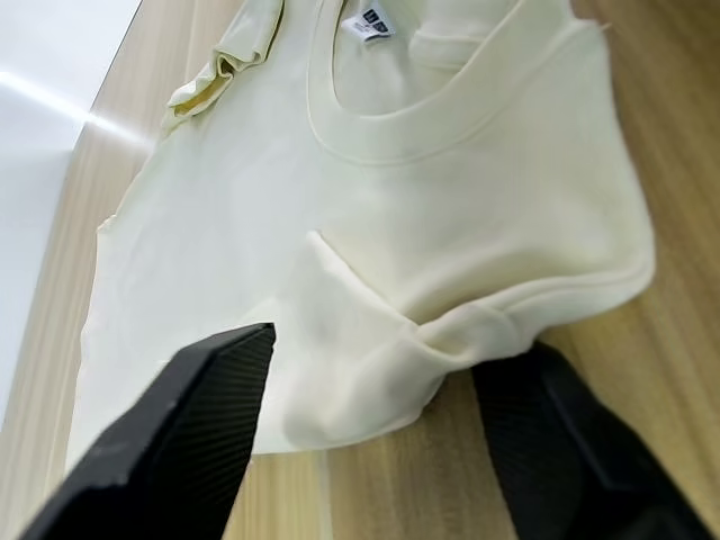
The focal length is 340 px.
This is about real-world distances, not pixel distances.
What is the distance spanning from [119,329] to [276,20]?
25.9 cm

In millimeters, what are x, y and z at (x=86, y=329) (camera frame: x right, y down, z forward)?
(-271, 38, 331)

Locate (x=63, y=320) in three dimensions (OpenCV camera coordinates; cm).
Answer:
(-37.5, 3.7, 42.2)

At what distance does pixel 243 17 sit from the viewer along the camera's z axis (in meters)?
0.234

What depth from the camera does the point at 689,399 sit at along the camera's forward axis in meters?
0.077

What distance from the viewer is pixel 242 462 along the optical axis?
0.080 metres

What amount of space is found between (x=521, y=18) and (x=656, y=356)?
0.322ft

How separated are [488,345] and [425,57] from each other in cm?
11.7

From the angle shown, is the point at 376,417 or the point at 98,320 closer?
the point at 376,417

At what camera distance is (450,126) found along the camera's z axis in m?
0.111

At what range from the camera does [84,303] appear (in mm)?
384

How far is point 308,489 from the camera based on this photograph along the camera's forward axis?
139 mm

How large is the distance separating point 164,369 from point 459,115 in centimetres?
10.9

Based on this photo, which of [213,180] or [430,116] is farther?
[213,180]

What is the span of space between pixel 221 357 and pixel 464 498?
8.0cm

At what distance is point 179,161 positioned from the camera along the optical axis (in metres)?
0.288

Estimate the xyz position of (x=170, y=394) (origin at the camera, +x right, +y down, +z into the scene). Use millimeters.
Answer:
(-35, 19, 61)

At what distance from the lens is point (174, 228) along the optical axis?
26.2 cm

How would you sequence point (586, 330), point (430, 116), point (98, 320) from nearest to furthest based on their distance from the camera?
point (586, 330) → point (430, 116) → point (98, 320)

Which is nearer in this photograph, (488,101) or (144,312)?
(488,101)

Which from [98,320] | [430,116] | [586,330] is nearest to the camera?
[586,330]

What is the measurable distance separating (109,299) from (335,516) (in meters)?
0.299

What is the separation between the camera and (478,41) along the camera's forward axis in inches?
4.37
